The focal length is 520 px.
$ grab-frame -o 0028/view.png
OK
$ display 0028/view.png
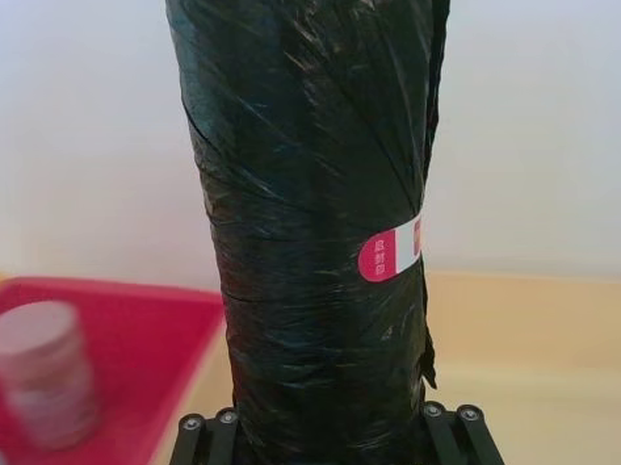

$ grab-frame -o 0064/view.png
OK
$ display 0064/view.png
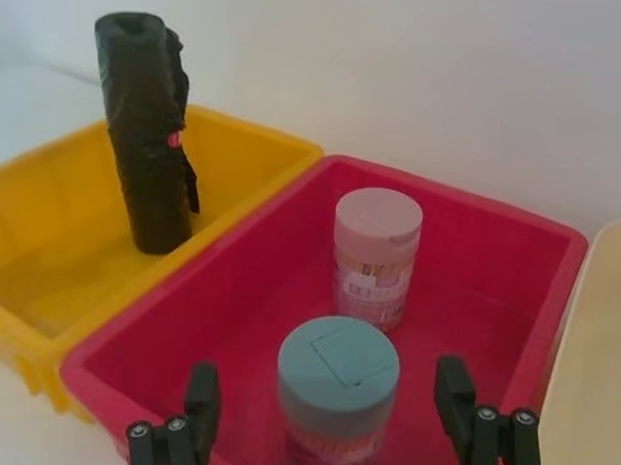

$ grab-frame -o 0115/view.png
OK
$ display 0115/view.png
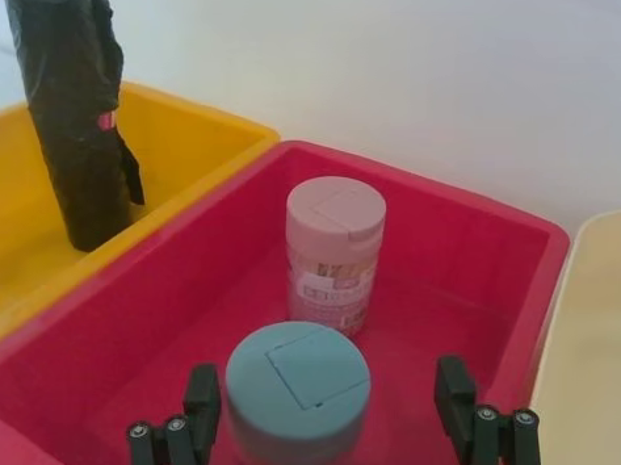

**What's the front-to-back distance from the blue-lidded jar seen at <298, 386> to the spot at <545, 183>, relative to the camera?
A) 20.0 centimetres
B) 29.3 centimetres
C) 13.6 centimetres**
A

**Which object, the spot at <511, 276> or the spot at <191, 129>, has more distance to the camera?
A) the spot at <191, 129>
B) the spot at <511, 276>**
A

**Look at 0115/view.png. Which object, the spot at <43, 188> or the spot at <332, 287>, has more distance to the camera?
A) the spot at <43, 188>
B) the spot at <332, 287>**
A

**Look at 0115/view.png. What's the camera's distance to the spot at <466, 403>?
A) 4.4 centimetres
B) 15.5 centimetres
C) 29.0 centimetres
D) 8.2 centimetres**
B

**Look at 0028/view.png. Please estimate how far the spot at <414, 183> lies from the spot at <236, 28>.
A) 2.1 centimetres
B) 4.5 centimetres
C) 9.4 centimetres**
B

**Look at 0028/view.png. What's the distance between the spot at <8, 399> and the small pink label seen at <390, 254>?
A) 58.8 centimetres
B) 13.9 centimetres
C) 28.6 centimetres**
C

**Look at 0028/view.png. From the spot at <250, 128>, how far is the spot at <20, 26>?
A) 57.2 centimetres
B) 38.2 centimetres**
B

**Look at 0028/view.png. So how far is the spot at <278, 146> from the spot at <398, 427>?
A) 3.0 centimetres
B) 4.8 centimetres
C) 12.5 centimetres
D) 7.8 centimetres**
D

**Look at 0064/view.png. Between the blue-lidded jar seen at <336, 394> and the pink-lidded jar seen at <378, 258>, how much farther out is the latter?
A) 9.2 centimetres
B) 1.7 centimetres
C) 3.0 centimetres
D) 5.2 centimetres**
A

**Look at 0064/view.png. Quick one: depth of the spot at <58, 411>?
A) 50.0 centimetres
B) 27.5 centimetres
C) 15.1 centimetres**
B

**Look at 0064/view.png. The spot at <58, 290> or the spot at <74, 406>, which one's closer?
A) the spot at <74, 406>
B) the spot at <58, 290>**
A

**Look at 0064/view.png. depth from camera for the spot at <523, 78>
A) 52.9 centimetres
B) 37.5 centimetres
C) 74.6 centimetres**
B

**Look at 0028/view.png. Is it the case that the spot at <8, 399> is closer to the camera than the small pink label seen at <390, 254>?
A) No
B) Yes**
A

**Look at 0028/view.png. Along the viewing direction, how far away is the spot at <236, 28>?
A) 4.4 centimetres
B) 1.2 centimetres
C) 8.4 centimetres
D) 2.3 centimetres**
C

